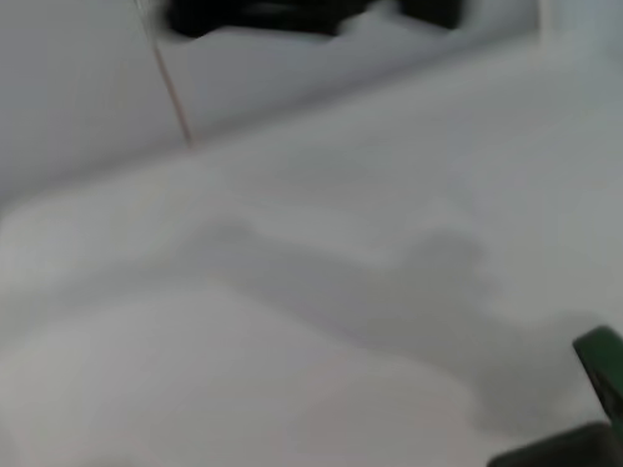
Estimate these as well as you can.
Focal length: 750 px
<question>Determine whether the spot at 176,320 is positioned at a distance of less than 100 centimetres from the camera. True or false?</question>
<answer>True</answer>
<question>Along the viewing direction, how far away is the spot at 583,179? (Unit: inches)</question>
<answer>~23.6 inches</answer>
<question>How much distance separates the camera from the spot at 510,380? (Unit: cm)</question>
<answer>~43.2 centimetres</answer>
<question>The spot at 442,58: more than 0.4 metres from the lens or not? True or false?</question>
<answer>True</answer>
